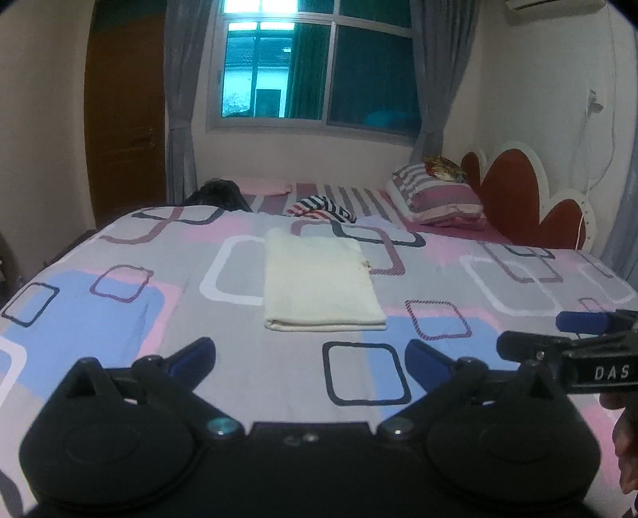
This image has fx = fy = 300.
Tell me whether the red headboard at (530, 199) is closer to the camera than the patterned bedspread at (499, 279). Answer yes or no.
No

For this photo, is the striped garment at (323, 207) or the cream cloth at (319, 283) closer to the camera?
The cream cloth

what's the real distance the red headboard at (530, 199) to the cream cloth at (319, 283)
About 1.59m

What is the true 3D distance from the striped garment at (323, 207) to the patterned bedspread at (499, 279)?
About 0.80m

Give me the range from the camera to point (501, 156).
About 1.58m

Find the real distance, not the image one, between point (501, 156) and point (288, 46).
About 1.74m

what depth is point (288, 46) at
About 1.78m

How far is point (415, 224) away from point (402, 59)?
About 1.40m

